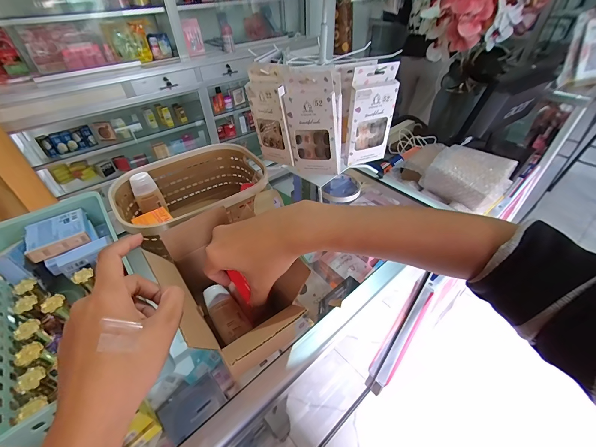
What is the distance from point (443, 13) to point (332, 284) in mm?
946

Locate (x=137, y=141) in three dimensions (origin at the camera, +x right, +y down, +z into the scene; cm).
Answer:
(-91.3, -46.6, 156.5)

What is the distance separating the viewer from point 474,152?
725 mm

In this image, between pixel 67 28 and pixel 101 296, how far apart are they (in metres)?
1.853

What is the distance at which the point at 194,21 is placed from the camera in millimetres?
1545

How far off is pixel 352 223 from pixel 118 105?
1615mm

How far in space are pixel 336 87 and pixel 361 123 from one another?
0.073 m

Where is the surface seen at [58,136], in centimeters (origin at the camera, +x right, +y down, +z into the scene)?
(-116.3, -42.2, 133.3)

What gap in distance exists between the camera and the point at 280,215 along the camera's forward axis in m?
0.240

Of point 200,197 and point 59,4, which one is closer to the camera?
point 200,197

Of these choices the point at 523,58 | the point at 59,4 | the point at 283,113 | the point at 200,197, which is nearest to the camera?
the point at 283,113

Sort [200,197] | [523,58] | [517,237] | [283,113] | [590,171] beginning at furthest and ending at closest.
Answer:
[590,171]
[523,58]
[200,197]
[283,113]
[517,237]

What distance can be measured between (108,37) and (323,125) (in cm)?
162.8

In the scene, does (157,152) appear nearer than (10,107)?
No

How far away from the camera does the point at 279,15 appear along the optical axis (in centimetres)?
202.7

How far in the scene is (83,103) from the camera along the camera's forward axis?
4.403ft

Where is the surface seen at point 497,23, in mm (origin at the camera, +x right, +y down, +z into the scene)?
(614, -617, 847)

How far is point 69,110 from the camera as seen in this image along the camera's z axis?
132.5 cm

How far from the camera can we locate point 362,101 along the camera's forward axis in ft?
1.236

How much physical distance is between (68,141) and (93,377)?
5.363 feet

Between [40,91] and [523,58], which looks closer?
[523,58]

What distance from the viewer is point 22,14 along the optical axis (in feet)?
4.051

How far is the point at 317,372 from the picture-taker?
3.974ft
